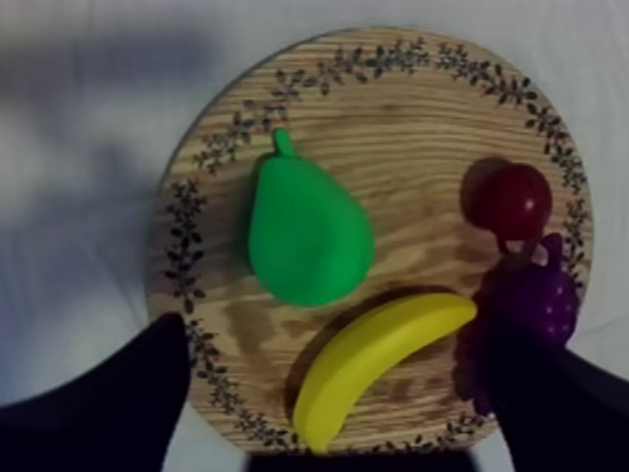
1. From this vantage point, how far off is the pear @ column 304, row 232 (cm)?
The z-distance from the camera to the pear @ column 304, row 232 is 26.3 centimetres.
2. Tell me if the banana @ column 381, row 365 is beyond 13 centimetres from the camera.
Yes.
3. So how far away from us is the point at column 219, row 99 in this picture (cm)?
As far as I can tell, the point at column 219, row 99 is 28.2 centimetres from the camera.
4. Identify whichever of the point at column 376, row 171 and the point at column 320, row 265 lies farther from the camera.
Given the point at column 376, row 171 and the point at column 320, row 265, the farther one from the lens is the point at column 376, row 171.
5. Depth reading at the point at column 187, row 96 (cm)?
The point at column 187, row 96 appears at a camera distance of 28.5 centimetres.
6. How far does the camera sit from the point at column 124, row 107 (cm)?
The depth of the point at column 124, row 107 is 27.9 centimetres.
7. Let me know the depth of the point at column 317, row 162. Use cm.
The point at column 317, row 162 has a depth from the camera of 30.2 centimetres.
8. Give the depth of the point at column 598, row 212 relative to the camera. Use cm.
The point at column 598, row 212 is at a depth of 35.2 centimetres.
